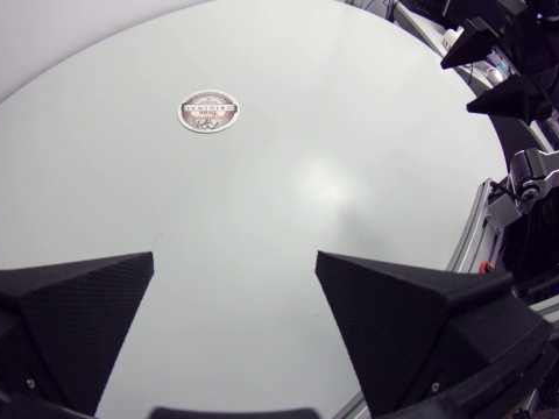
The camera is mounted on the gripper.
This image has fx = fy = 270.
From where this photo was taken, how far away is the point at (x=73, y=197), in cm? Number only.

29.3

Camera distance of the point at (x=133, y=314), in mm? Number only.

82

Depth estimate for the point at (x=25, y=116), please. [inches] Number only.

12.9

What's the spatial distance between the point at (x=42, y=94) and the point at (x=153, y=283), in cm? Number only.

49.9

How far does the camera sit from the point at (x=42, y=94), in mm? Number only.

358

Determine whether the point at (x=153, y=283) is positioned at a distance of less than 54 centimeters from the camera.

yes

